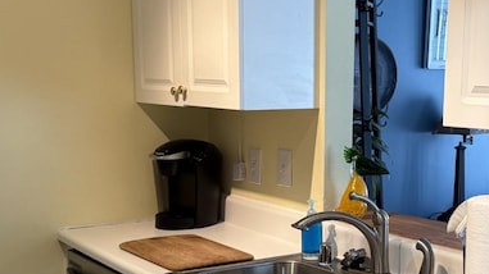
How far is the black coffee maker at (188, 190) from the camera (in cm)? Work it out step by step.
Edges: (188, 139), (188, 229)
Real size ≈ 33.8 cm
Size in the image = 229 - 139 = 90 px
Focal length ≈ 820 px
Distance = focal length · real size / size in the image = 820 · 33.8 / 90 = 308.0 cm
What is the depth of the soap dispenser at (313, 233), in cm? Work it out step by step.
Edges: (311, 199), (311, 257)
Real size ≈ 18.4 cm
Size in the image = 257 - 199 = 58 px
Distance = focal length · real size / size in the image = 820 · 18.4 / 58 = 260.1 cm
